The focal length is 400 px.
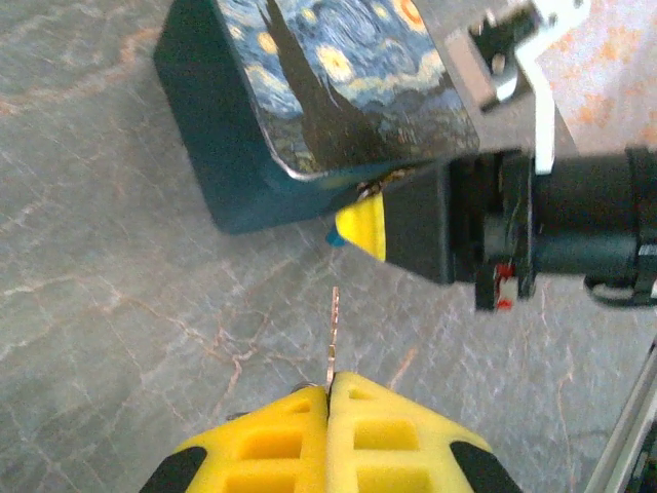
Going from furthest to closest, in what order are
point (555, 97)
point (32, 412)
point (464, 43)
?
point (555, 97), point (464, 43), point (32, 412)

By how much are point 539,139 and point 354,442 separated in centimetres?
16.1

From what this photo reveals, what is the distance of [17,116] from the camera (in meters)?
0.184

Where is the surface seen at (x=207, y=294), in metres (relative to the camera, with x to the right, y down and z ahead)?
(-0.060, 0.024, 0.211)

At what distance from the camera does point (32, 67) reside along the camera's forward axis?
194 millimetres

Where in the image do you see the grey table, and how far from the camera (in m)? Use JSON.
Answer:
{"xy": [104, 309], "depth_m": 0.180}

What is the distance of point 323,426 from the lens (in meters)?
0.070

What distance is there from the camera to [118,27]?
0.746 ft

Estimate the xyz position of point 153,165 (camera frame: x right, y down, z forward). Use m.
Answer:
(-0.091, -0.044, 0.215)

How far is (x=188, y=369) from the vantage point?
19.4 centimetres

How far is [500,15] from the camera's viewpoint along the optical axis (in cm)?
16.7

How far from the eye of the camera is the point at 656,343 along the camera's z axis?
1.825 feet

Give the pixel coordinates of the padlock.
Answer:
(334, 239)

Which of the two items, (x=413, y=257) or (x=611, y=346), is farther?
(x=611, y=346)

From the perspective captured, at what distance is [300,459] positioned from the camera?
61 millimetres

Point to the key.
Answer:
(333, 343)

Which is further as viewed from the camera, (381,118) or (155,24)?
(155,24)

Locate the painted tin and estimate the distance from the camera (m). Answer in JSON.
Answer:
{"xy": [339, 92], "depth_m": 0.205}

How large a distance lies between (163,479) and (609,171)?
0.621ft

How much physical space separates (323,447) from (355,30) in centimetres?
22.9

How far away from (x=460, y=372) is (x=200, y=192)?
0.756ft
